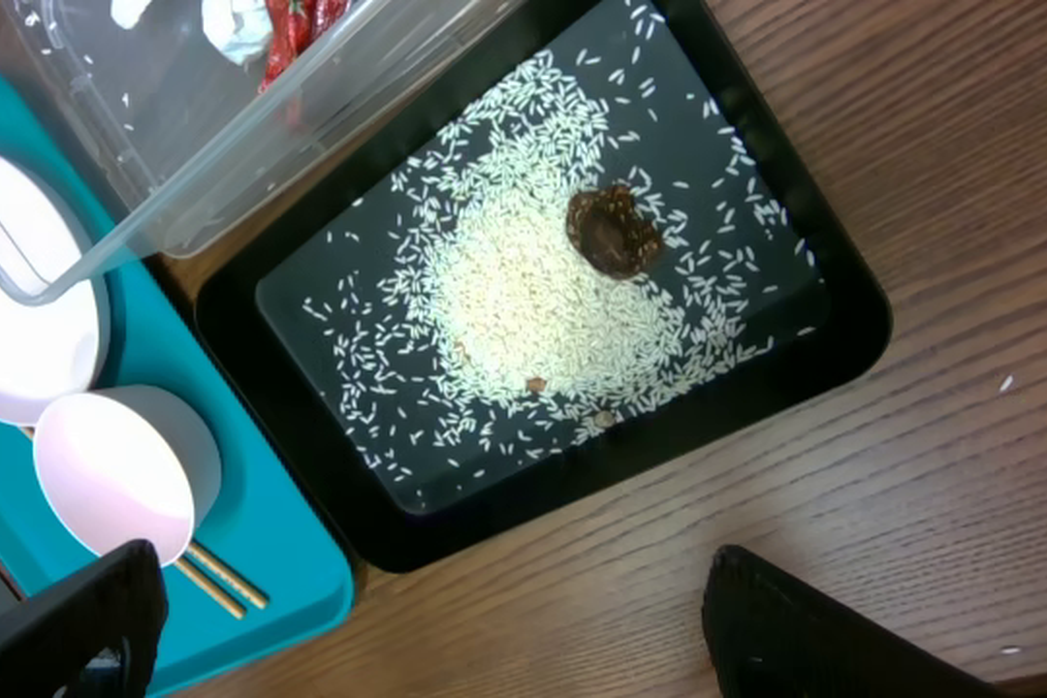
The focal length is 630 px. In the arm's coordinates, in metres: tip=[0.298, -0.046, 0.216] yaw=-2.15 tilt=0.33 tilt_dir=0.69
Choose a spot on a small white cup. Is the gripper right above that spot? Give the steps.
Small white cup: at (128, 456)
Spot straight below the gripper: (580, 274)
Gap right in the picture ≈ -0.283 m
Gap up in the picture ≈ -0.142 m
Picture right, in the arm's axes = (cos(yaw), sin(yaw)) = (cos(-2.15), sin(-2.15)) = (-0.547, -0.837)
Picture up, in the arm's axes = (-sin(yaw), cos(yaw)) = (0.837, -0.547)
Move = gap right × picture right + gap up × picture up = -0.283 × (-0.547, -0.837) + (-0.142) × (0.837, -0.547) = (0.036, 0.315) m
Goal = tip + move = (0.298, -0.046) + (0.036, 0.315) = (0.334, 0.269) m
Distance to move = √(0.036² + 0.315²) = 0.317 m
Lined up (within 0.02 m)? 0.317 ≥ 0.02, so no
